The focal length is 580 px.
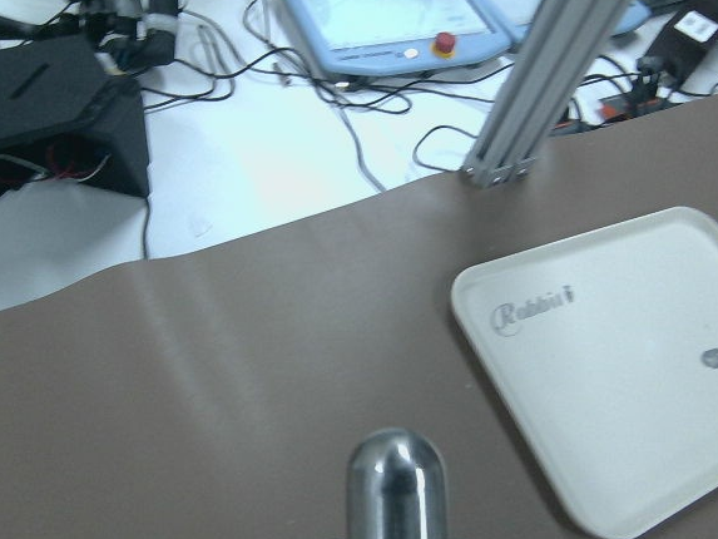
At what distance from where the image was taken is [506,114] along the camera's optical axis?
1.608ft

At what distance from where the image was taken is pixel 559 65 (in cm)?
45.3

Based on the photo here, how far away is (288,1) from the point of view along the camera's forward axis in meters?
0.823

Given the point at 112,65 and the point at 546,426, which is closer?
the point at 546,426

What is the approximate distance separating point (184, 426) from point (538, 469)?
9.36 inches

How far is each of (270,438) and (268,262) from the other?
0.458ft

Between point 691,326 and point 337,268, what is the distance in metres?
0.309

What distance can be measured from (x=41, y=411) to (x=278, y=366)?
5.87 inches

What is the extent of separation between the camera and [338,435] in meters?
0.387

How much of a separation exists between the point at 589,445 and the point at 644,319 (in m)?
0.140

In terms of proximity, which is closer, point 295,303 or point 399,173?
point 295,303

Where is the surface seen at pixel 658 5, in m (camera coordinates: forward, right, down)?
(1.026, 0.529, -0.466)

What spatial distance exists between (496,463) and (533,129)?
0.935ft

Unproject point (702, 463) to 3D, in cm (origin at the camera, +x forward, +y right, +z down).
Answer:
(42.6, 25.0, 14.1)

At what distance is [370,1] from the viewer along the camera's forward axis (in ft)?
2.809

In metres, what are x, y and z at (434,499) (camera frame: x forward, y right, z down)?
(0.135, 0.017, 0.053)

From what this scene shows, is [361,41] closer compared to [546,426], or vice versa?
[546,426]

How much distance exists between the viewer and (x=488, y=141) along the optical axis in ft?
1.703

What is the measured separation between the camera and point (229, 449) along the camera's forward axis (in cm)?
36.8

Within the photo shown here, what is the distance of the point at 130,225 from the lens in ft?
1.898

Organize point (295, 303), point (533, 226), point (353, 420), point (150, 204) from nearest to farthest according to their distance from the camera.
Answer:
point (353, 420) → point (295, 303) → point (533, 226) → point (150, 204)

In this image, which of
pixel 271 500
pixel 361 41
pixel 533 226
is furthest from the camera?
pixel 361 41

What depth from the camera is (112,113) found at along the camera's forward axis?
51.3 cm
